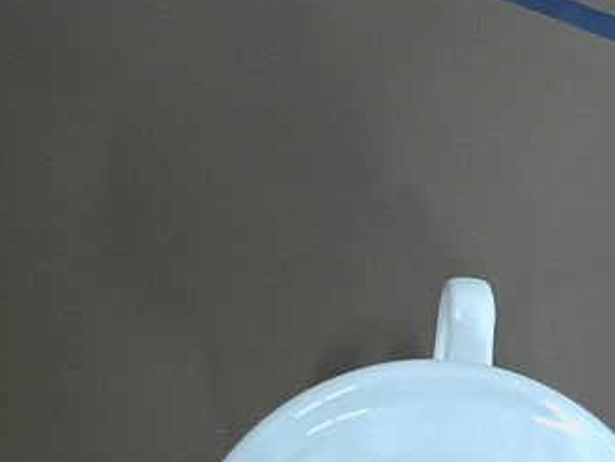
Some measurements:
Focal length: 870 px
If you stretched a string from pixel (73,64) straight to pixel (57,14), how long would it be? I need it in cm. 2.2
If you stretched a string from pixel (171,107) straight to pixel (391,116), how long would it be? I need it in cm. 8.9
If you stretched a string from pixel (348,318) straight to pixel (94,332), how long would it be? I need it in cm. 10.2
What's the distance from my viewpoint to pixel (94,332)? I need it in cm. 35.6
